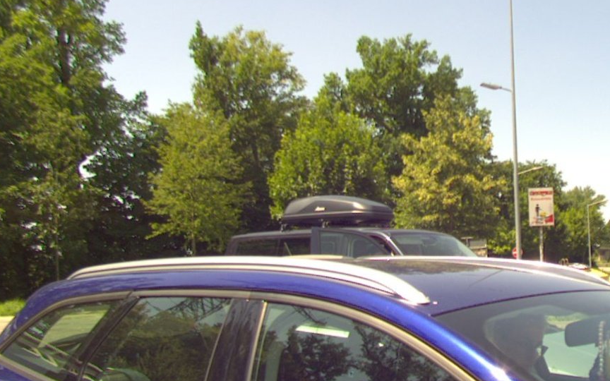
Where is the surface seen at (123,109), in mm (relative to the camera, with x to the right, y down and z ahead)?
(-10786, -4704, 45888)

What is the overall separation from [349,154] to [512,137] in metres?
10.7

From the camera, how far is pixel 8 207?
2705cm

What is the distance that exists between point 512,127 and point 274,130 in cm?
2876

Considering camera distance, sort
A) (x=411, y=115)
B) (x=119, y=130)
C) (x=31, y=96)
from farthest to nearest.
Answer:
1. (x=411, y=115)
2. (x=119, y=130)
3. (x=31, y=96)

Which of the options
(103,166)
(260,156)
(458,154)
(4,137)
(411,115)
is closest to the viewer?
(458,154)

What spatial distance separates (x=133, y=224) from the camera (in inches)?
1581

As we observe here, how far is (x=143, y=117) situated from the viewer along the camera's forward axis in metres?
46.0

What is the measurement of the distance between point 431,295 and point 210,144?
30.4 meters

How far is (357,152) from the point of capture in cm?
3581

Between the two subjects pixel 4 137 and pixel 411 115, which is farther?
pixel 411 115

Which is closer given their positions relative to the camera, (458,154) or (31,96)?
(458,154)

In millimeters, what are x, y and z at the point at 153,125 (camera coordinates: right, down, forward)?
(-9966, -4182, 50471)

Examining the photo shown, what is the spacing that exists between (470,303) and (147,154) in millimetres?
39824

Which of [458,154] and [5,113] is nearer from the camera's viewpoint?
[458,154]

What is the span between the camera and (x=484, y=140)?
24.1 m

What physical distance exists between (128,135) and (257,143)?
11.3 m

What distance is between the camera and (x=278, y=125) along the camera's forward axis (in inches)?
1978

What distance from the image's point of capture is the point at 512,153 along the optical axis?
26.4 metres

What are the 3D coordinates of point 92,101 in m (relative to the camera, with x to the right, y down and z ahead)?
(-10.89, -4.39, 39.52)

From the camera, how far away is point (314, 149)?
35.7m

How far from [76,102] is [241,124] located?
10.4 meters

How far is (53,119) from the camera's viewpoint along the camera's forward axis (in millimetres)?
31746
